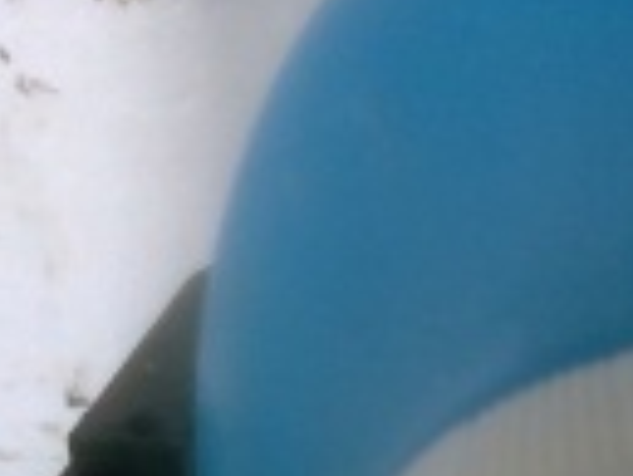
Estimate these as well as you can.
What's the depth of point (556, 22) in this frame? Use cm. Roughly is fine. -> About 8 cm.
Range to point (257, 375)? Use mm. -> Around 89 mm.
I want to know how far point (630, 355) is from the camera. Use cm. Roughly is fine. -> Looks like 7 cm.
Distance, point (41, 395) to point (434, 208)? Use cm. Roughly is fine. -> About 26 cm.
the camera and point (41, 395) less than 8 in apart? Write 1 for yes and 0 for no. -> 0
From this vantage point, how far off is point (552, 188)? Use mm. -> The camera is 77 mm from point (552, 188).
